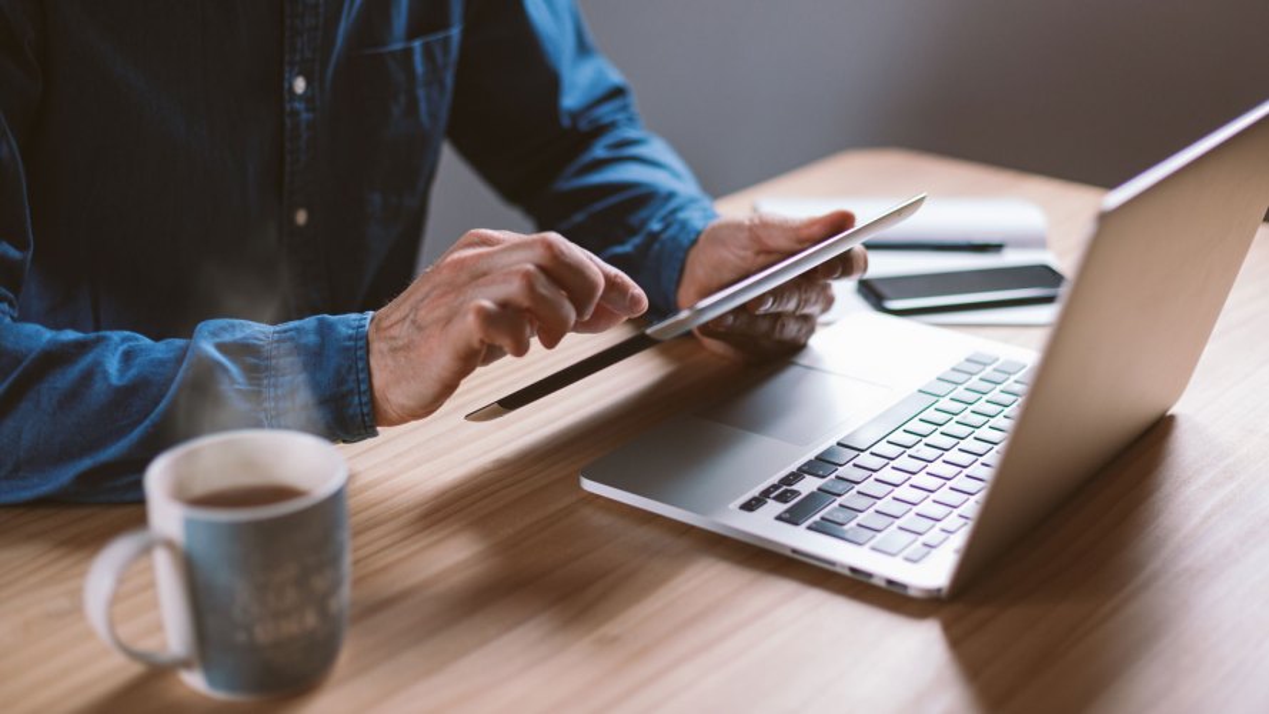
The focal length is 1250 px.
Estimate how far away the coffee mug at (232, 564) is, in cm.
56.3
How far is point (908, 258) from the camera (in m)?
1.316
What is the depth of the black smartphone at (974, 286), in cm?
115.4
